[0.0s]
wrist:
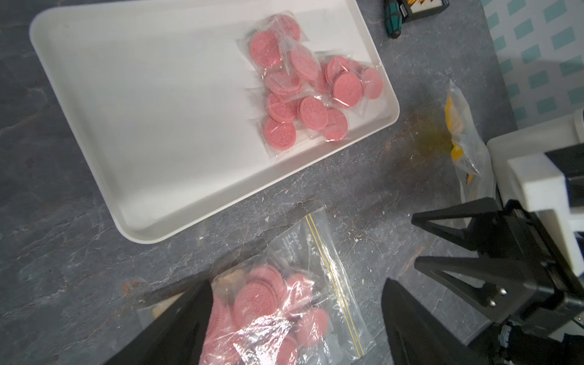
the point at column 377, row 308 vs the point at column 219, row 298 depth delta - 88 mm
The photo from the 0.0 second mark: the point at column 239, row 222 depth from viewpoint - 245 mm
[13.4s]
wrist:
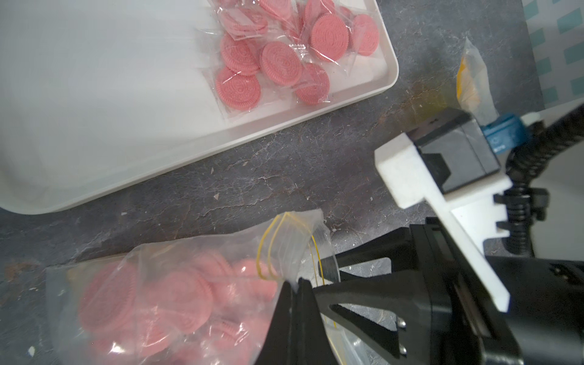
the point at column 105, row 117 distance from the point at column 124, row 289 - 136 mm
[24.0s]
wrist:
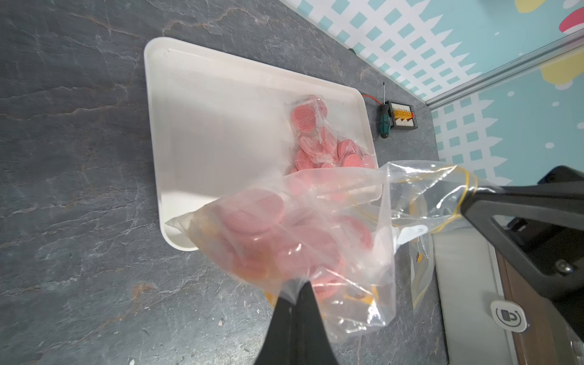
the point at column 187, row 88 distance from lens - 253 mm
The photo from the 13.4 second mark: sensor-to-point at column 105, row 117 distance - 176 mm
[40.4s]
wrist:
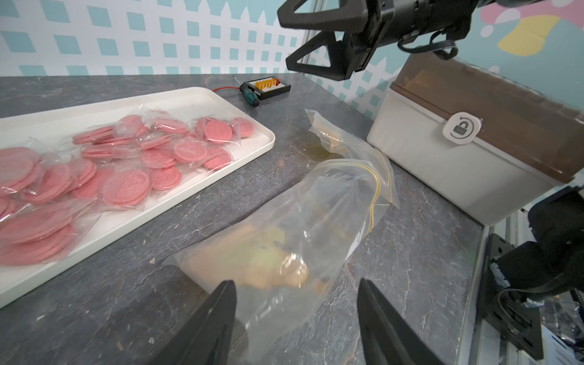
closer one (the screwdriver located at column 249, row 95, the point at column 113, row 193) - the point at column 113, row 193
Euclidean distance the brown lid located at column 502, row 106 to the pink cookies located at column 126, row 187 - 554 mm
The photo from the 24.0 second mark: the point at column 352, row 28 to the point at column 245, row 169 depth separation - 214 mm
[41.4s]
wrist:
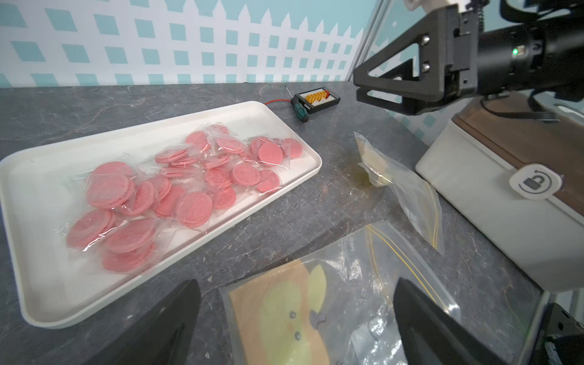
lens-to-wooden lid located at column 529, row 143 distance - 329 mm
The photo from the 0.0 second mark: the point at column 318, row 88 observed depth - 277 mm
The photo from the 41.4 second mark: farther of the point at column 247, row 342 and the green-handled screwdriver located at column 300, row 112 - the green-handled screwdriver located at column 300, row 112
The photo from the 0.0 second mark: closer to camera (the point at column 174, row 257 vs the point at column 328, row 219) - the point at column 174, row 257
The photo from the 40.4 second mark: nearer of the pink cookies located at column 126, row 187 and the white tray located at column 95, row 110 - the pink cookies
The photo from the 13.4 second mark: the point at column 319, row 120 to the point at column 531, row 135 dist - 182 mm
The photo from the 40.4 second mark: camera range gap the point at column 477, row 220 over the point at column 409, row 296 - 154 mm
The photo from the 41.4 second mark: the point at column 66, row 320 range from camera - 172 mm
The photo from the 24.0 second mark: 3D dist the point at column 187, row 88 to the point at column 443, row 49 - 664 mm
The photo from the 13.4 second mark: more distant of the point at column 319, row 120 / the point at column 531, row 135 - the point at column 319, row 120
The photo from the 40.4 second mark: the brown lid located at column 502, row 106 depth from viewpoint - 337 mm
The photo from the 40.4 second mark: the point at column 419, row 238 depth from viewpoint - 338 mm
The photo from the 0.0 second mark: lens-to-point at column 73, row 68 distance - 199 mm
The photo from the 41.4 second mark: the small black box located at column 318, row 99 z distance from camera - 578 mm
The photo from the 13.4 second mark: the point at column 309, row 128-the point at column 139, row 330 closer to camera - the point at column 139, row 330
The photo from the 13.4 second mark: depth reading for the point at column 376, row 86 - 270 mm
